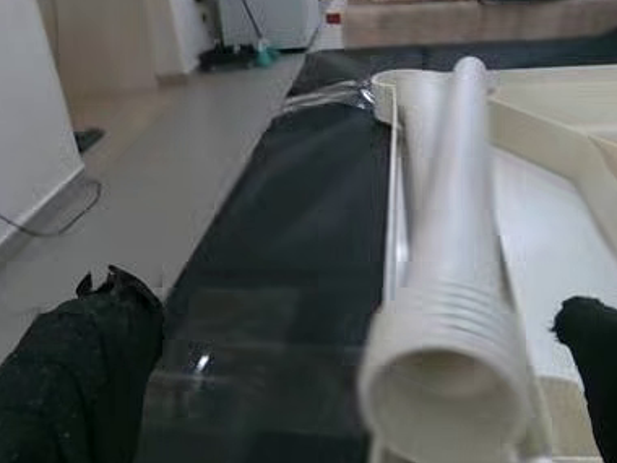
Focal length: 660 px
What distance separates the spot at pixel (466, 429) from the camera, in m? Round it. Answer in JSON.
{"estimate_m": 0.17}
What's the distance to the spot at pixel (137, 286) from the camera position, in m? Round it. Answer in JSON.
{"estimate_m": 0.10}
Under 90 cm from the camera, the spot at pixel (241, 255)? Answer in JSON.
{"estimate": true}
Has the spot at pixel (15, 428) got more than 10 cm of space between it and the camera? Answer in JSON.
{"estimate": false}
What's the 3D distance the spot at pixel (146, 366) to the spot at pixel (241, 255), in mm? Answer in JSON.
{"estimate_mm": 284}
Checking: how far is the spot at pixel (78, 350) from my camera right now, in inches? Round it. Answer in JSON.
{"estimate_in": 3}
